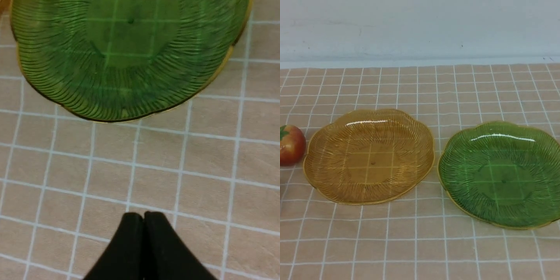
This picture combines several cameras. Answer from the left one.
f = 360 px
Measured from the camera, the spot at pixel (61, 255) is 356 mm away.
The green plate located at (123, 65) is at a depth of 381 mm.
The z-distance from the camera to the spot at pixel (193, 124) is 349 mm.
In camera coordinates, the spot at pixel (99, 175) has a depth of 363 mm.
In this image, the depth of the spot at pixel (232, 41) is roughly 317 mm.
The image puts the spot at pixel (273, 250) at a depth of 309 mm.
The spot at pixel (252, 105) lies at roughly 339 mm from the camera.
